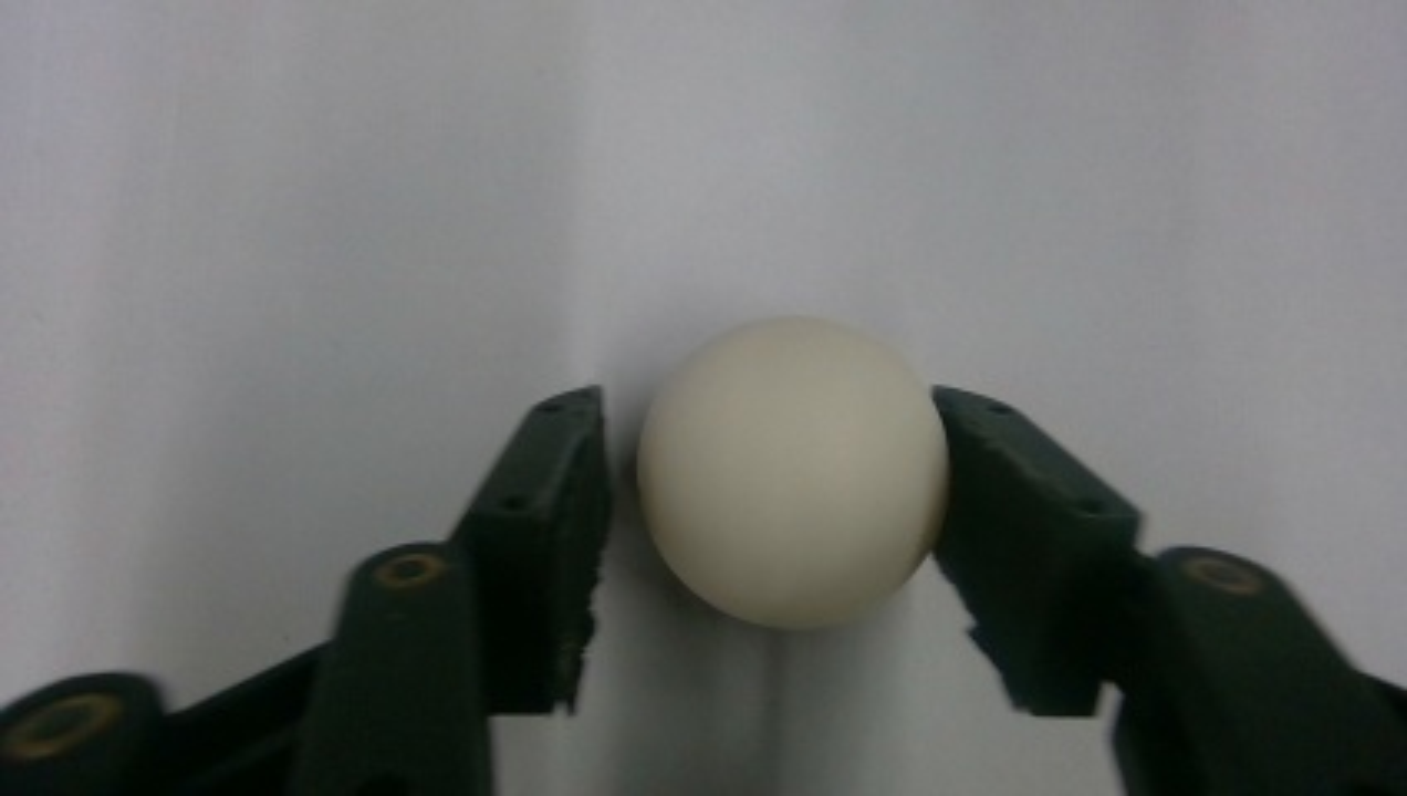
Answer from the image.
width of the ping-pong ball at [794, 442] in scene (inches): 1.4
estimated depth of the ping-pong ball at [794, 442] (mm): 75
